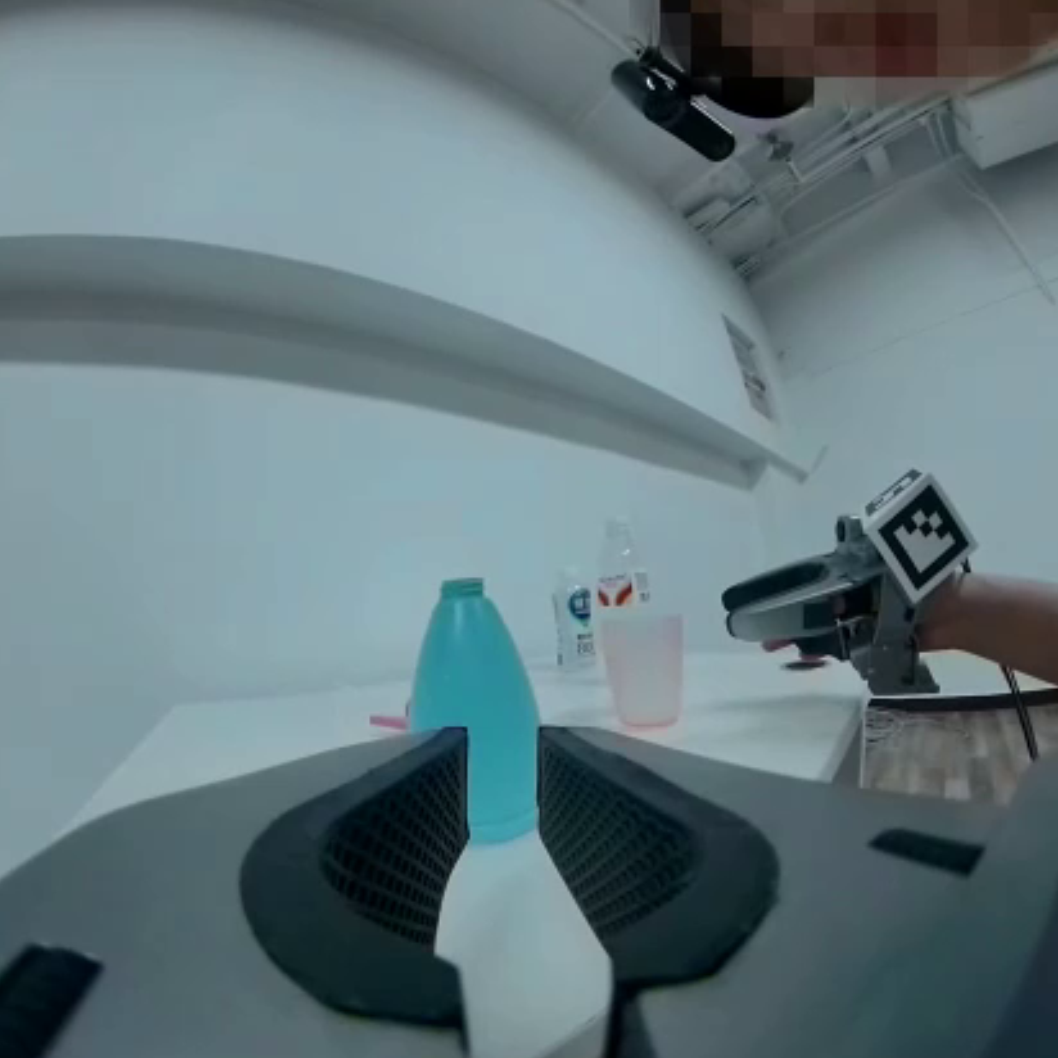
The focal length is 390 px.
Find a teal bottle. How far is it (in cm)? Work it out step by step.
Pixel: (471, 681)
Edge pixels: (412, 710), (535, 710)
Size in pixels = 535 - 412 = 123 px
Real size: about 6.7 cm
Depth = focal length * real size / size in pixels = 390 * 6.7 / 123 = 21.2 cm
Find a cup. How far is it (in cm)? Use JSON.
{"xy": [643, 648], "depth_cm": 32.0}
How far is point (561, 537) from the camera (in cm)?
96.5
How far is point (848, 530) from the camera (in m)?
0.253
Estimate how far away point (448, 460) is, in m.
0.819
